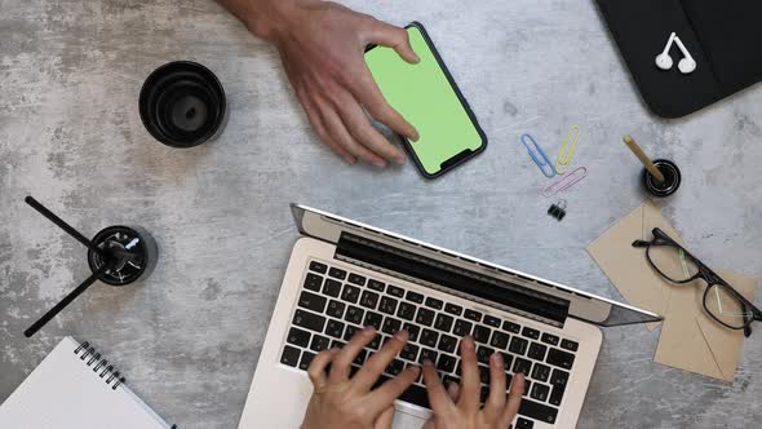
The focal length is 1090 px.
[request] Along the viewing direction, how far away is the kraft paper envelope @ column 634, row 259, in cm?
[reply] Approximately 106.6 cm
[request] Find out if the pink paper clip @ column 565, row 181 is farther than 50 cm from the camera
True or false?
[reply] True
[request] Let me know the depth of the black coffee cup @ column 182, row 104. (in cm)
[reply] Approximately 107.1 cm
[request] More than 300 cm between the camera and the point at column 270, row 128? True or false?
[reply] False
